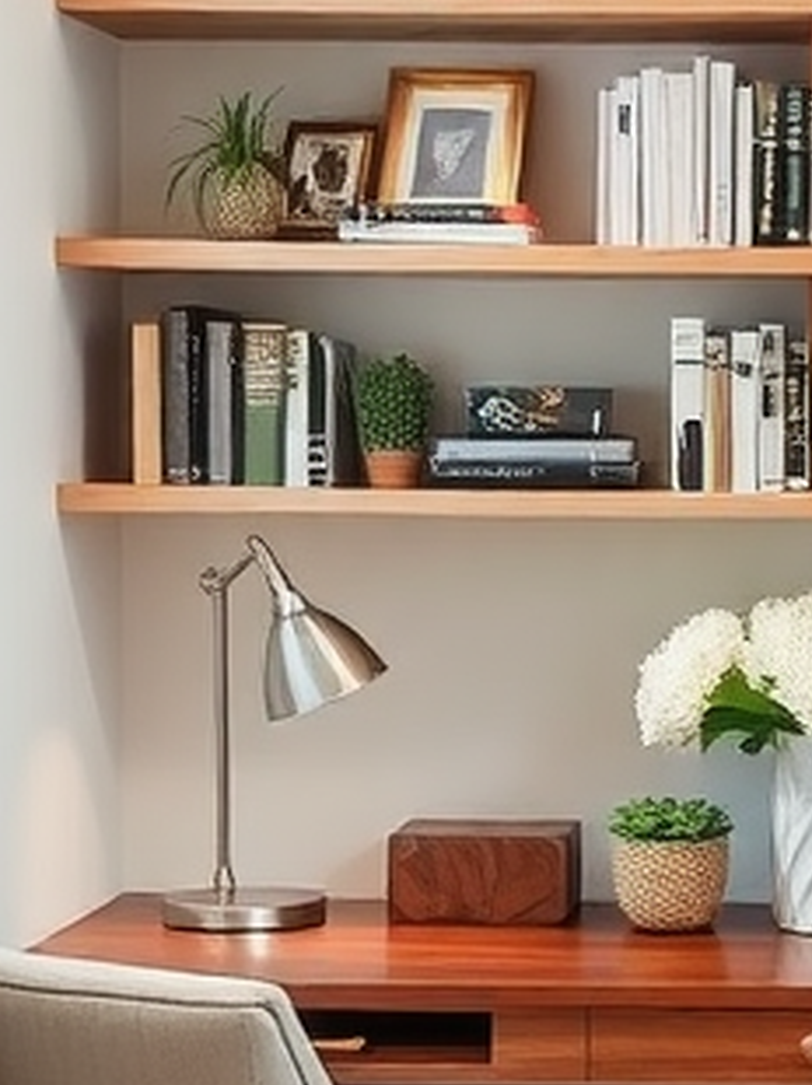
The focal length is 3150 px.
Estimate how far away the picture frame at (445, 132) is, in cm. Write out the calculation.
Edge pixels: (381, 139), (528, 139)
Real span ≈ 18.0 cm
Span in pixels = 528 - 381 = 147 px
Distance = focal length × real span / span in pixels = 3150 × 18.0 / 147 = 385.7 cm
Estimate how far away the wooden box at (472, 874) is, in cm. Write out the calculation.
Edge pixels: (386, 874), (582, 874)
Real span ≈ 23.3 cm
Span in pixels = 582 - 386 = 196 px
Distance = focal length × real span / span in pixels = 3150 × 23.3 / 196 = 374.5 cm
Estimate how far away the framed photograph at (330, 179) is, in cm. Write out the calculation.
Edge pixels: (330, 122), (330, 236)
Real span ≈ 14.1 cm
Span in pixels = 236 - 122 = 114 px
Distance = focal length × real span / span in pixels = 3150 × 14.1 / 114 = 389.6 cm
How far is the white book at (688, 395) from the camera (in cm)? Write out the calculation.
Edge pixels: (689, 318), (688, 494)
Real span ≈ 20.9 cm
Span in pixels = √((689 - 688)² + (494 - 318)²) = 176 px
Distance = focal length × real span / span in pixels = 3150 × 20.9 / 176 = 374.1 cm
